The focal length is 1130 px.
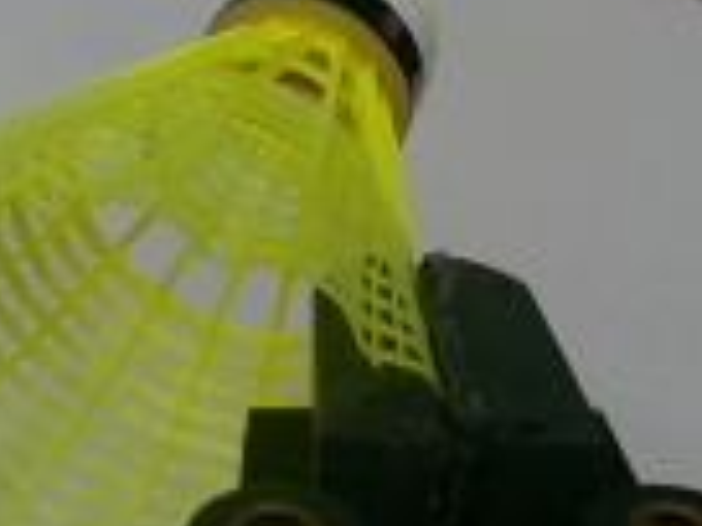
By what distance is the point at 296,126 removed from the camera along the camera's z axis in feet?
0.375

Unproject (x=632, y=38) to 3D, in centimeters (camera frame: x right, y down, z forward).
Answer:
(8.2, -6.5, 33.0)

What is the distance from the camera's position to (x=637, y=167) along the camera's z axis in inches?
11.80

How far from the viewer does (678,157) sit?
0.995 ft

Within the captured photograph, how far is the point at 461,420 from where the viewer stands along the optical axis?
0.082 metres

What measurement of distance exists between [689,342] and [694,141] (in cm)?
6.7

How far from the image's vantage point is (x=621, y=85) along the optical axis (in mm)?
318

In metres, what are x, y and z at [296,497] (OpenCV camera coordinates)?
(-0.004, 0.016, 0.074)

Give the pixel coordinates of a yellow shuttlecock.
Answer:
[116,296]

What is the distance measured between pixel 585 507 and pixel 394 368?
0.021m

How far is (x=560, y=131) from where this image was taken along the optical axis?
303 millimetres

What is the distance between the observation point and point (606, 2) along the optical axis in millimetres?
339

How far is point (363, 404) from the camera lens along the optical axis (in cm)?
8.4
